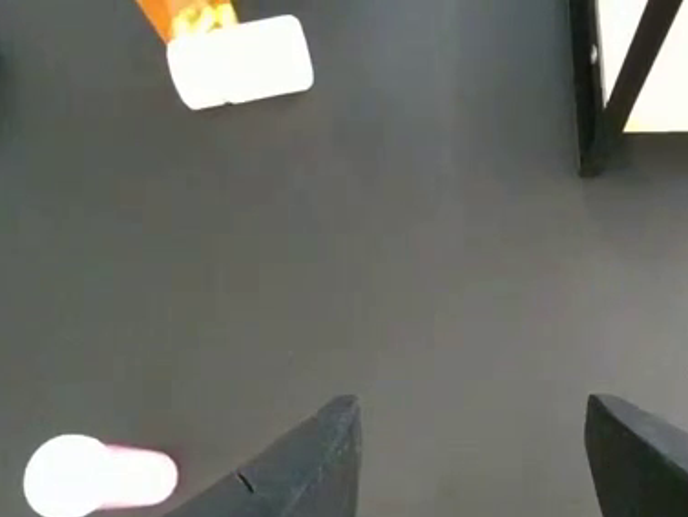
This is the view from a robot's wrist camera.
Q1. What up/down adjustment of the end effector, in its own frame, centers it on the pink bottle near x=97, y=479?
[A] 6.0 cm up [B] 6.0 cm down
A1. [B] 6.0 cm down

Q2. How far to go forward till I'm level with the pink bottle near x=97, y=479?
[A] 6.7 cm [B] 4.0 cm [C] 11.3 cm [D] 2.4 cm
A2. [A] 6.7 cm

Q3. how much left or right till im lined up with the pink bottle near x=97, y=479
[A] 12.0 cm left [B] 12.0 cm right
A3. [A] 12.0 cm left

